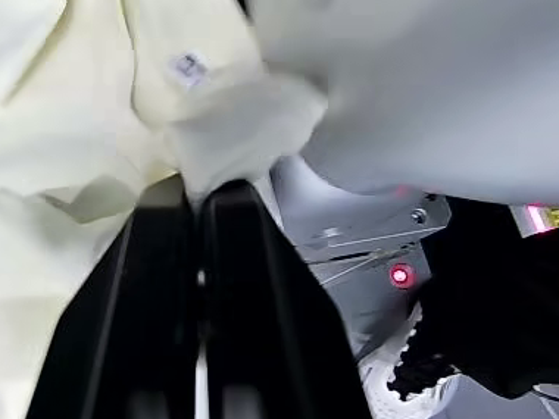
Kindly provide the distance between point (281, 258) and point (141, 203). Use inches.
approximately 1.0 inches
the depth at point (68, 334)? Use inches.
approximately 2.4 inches
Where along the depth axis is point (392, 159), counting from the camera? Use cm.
approximately 11.8 centimetres
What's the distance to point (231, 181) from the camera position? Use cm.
approximately 8.0 centimetres
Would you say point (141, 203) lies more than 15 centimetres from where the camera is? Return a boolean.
false
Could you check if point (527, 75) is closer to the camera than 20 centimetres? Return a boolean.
true
